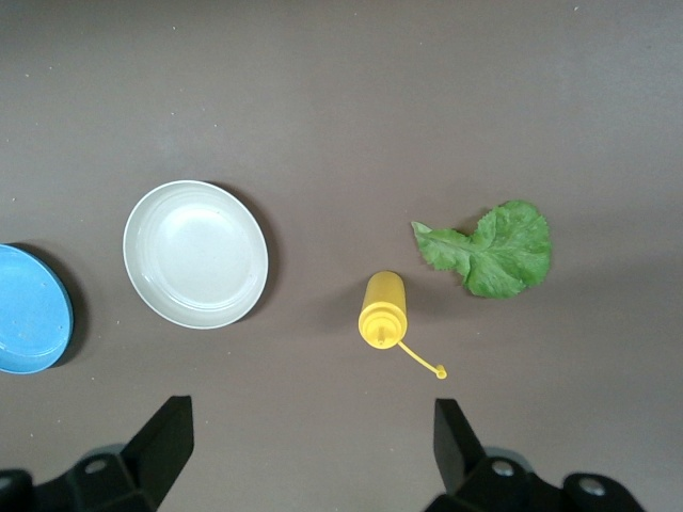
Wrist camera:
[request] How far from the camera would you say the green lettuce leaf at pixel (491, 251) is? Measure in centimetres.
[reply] Approx. 50 centimetres.
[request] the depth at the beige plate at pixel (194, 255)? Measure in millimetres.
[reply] Approx. 552 millimetres.
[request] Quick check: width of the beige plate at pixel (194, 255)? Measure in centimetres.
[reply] Approx. 20 centimetres.
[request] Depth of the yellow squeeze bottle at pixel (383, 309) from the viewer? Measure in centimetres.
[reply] Approx. 40 centimetres.
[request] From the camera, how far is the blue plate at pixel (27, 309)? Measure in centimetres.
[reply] Approx. 59 centimetres.
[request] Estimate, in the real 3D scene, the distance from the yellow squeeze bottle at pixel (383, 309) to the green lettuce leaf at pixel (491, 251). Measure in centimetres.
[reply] Approx. 18 centimetres.
